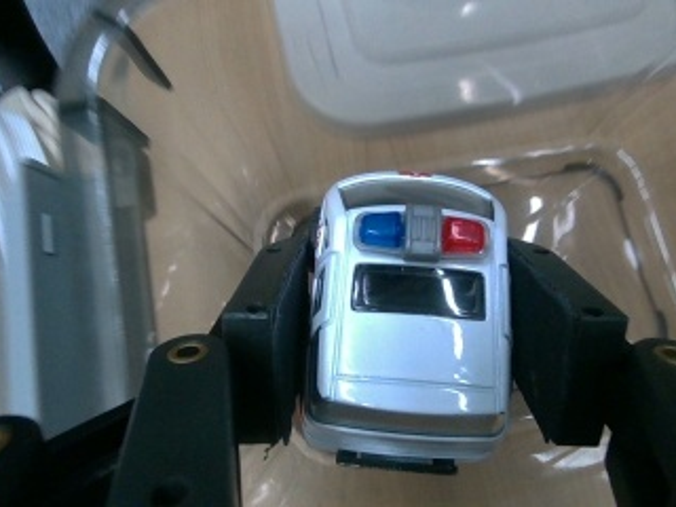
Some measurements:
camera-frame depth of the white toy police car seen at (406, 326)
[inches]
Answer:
about 3.4in
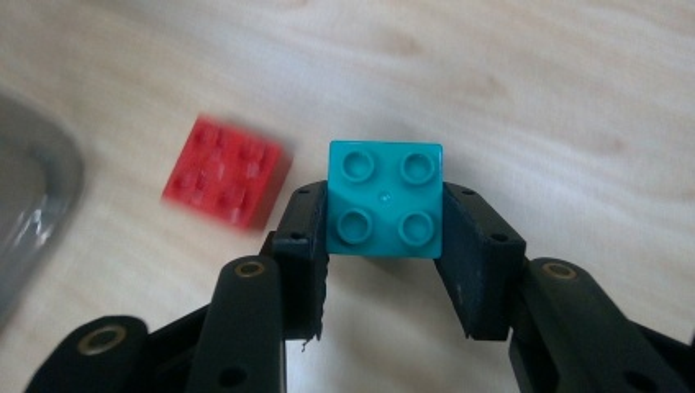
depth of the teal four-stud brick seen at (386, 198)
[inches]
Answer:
about 3.8in
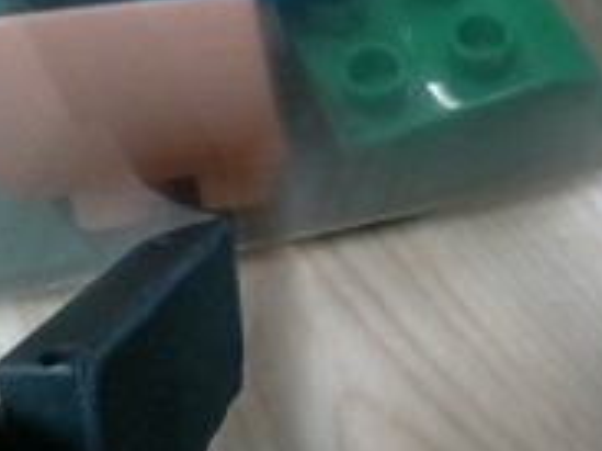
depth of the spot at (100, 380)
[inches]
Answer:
about 2.6in
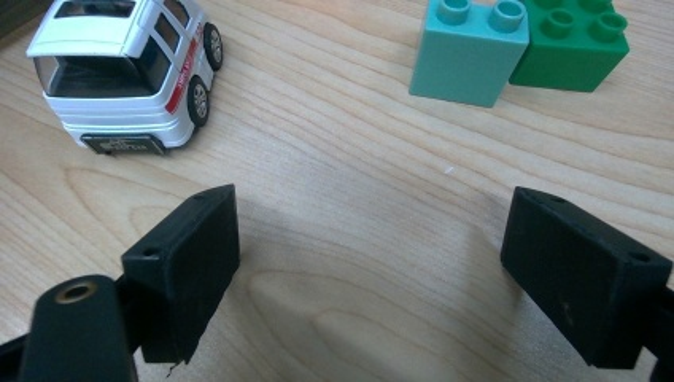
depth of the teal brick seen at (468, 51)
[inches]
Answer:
about 4.3in
